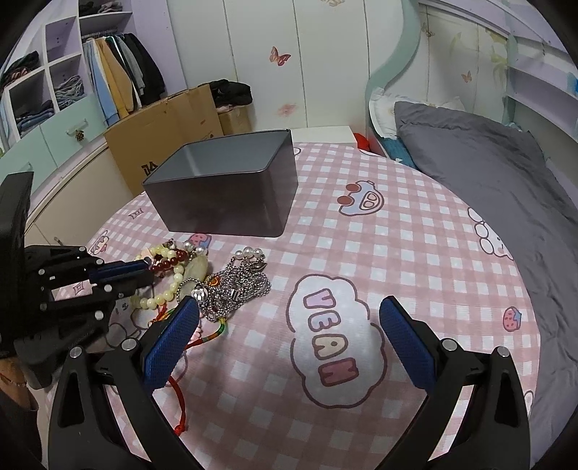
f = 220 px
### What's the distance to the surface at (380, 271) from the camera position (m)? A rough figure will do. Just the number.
0.16

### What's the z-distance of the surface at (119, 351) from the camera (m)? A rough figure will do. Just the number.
0.06

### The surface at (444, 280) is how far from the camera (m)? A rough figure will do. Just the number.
0.14

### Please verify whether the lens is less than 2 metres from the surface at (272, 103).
yes

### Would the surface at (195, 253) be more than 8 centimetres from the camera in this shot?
yes

